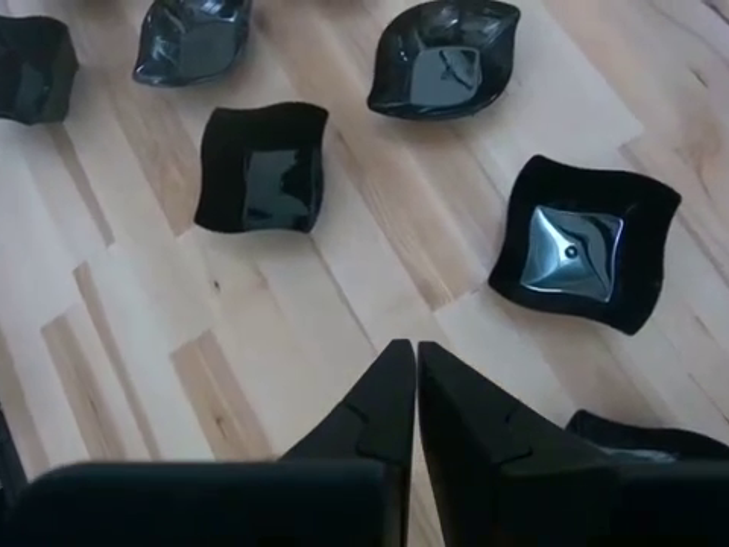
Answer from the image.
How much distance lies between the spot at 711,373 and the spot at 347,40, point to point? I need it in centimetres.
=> 31.6 cm
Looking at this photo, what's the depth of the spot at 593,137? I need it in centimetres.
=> 30.9 cm
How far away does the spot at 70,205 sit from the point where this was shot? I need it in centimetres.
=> 37.8 cm
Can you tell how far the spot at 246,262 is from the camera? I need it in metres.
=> 0.341 m
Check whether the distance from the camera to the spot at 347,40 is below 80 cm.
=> Yep
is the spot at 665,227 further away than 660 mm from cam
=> Nope
